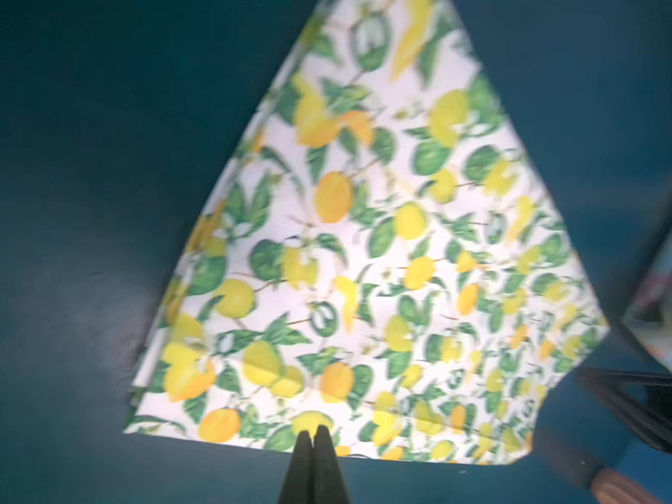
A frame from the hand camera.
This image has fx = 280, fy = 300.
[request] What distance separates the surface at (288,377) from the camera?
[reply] approximately 0.157 metres
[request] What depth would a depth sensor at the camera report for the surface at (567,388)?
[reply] approximately 0.360 metres
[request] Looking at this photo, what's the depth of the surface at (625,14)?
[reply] approximately 0.225 metres
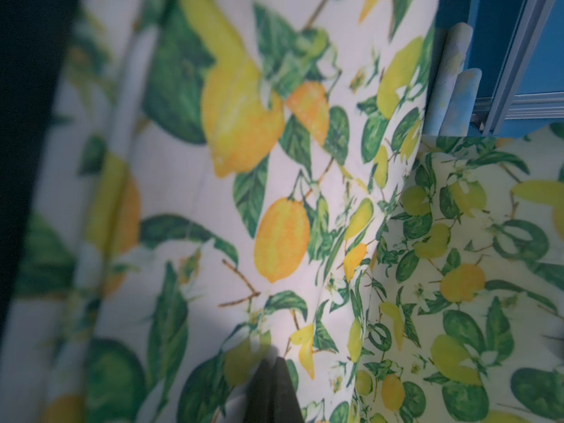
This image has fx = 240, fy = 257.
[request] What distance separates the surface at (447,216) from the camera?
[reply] approximately 0.152 metres
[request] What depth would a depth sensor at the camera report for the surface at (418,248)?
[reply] approximately 0.157 metres
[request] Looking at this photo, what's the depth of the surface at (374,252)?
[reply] approximately 0.159 metres
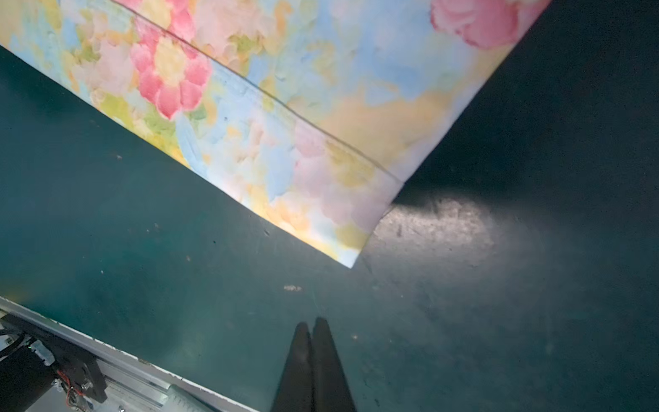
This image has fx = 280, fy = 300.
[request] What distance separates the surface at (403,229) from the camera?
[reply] approximately 0.131 metres
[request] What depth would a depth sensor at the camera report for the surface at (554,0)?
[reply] approximately 0.086 metres
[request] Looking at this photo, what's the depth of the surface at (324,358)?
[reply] approximately 0.083 metres
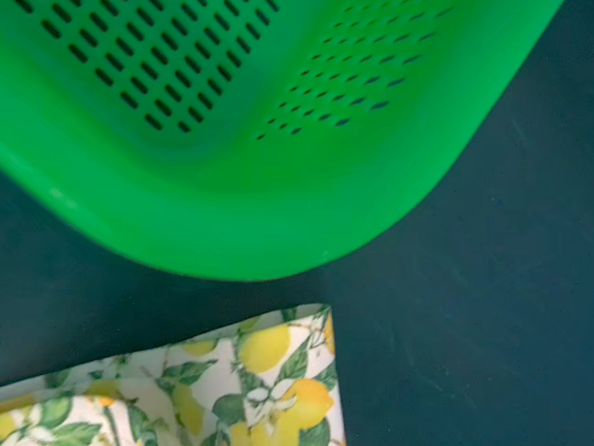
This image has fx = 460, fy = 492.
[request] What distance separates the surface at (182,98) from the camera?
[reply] approximately 0.174 metres
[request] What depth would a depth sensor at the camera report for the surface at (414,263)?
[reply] approximately 0.235 metres
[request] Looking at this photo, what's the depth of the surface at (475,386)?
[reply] approximately 0.251 metres
